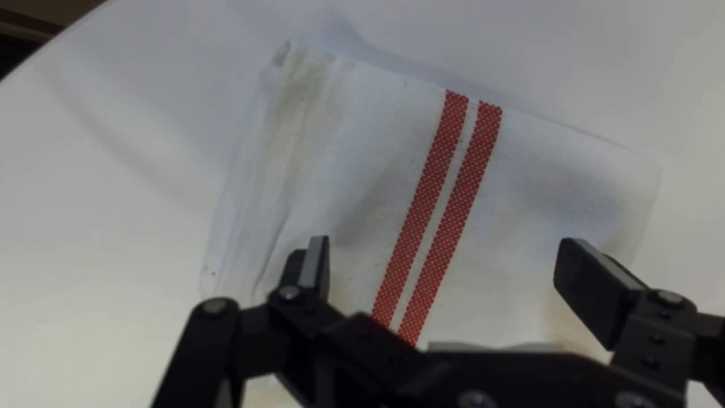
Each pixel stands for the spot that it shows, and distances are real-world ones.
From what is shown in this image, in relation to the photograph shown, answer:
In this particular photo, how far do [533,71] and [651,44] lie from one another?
52 mm

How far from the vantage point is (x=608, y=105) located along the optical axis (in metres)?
0.187

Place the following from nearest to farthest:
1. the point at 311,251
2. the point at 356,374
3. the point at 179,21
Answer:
1. the point at 356,374
2. the point at 311,251
3. the point at 179,21

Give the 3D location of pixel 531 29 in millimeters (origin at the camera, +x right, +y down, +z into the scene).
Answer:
(72, -76, 179)

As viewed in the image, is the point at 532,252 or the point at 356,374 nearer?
the point at 356,374

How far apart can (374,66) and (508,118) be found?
0.064m

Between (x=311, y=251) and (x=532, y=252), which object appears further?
(x=532, y=252)

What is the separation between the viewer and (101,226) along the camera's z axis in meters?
0.192

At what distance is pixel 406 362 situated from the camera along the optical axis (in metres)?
0.084

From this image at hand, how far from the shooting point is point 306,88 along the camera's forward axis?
0.181m

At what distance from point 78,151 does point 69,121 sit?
0.013 meters

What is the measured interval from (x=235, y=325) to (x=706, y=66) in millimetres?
220

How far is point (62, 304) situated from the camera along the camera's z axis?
0.653ft

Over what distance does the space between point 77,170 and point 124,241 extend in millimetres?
37

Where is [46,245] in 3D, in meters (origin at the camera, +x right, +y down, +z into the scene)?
(-0.147, 0.019, 0.193)

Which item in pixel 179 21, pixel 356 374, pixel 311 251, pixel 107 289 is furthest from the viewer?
pixel 107 289

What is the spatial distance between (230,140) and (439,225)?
103mm

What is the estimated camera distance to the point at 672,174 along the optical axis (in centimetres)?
19.6

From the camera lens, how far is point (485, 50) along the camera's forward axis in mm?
180

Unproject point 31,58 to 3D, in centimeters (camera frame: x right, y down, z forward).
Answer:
(-14.0, -6.2, 17.6)

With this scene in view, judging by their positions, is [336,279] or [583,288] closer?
[583,288]

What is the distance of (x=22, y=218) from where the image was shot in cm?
19.0

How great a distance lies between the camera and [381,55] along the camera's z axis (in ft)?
0.589
